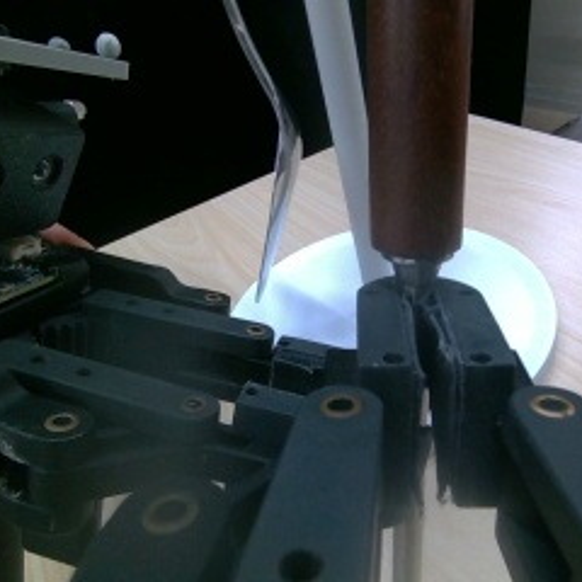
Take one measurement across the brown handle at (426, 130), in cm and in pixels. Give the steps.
True size ≈ 1.8 cm
Edge pixels: (369, 130), (466, 130)
Size in the image = 466 − 369 = 97 px
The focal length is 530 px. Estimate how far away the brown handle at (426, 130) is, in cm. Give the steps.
Depth = focal length × true size / size in the image = 530 × 1.8 / 97 = 9.8 cm
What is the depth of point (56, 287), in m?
0.129
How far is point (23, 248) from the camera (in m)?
0.132
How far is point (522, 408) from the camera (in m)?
0.071
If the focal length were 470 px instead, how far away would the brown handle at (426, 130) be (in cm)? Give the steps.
Depth = focal length × true size / size in the image = 470 × 1.8 / 97 = 8.7 cm
